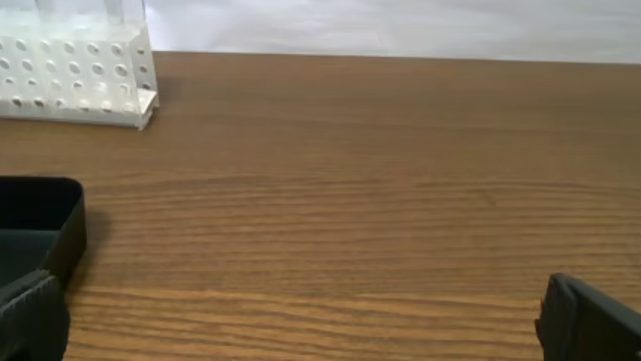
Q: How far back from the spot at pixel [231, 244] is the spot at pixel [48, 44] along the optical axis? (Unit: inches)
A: 2.8
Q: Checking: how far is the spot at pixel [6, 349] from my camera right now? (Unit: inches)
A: 3.2
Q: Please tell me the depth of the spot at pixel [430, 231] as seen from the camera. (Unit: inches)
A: 14.5
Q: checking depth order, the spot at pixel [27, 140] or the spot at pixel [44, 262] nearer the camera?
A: spot at pixel [44, 262]
